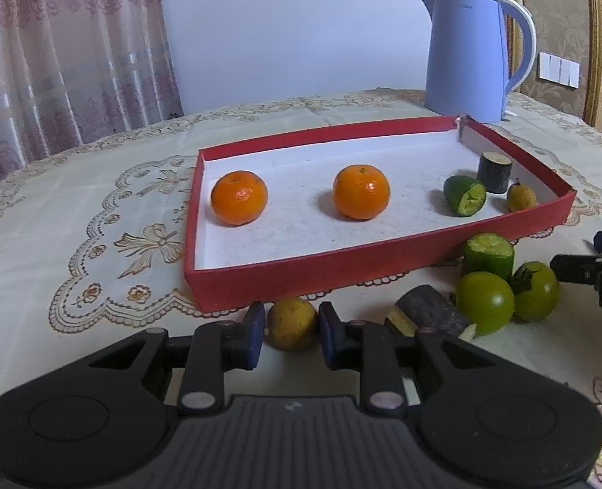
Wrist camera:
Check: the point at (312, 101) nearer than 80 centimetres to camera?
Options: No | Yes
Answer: Yes
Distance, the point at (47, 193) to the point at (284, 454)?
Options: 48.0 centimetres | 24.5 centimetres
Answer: 48.0 centimetres
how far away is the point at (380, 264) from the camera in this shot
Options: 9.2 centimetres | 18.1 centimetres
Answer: 18.1 centimetres
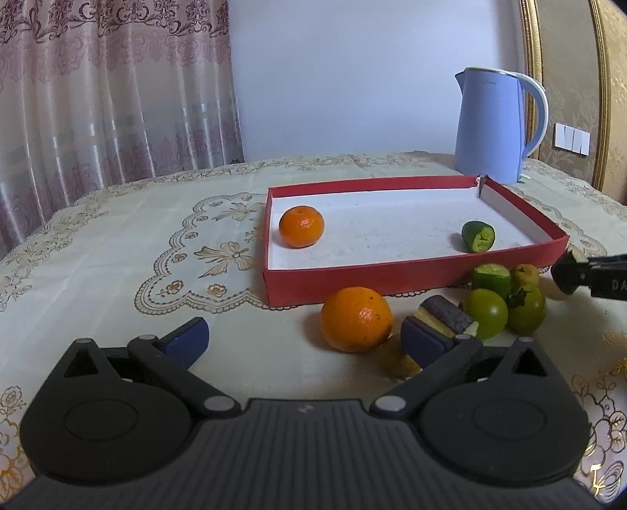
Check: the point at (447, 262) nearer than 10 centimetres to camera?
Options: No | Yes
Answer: No
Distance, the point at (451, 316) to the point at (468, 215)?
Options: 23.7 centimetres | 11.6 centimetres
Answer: 23.7 centimetres
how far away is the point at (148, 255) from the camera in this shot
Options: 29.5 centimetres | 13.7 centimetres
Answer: 29.5 centimetres
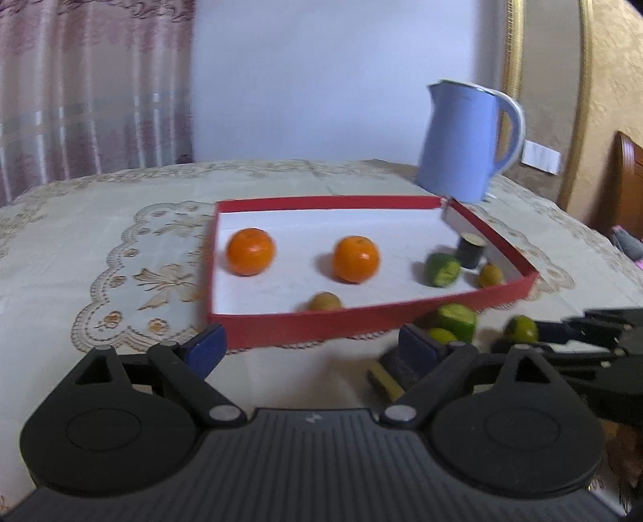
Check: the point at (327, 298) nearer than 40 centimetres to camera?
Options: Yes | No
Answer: Yes
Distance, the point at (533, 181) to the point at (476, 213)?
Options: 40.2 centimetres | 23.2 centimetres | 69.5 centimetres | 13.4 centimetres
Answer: 69.5 centimetres
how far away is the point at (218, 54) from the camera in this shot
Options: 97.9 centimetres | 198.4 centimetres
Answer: 97.9 centimetres
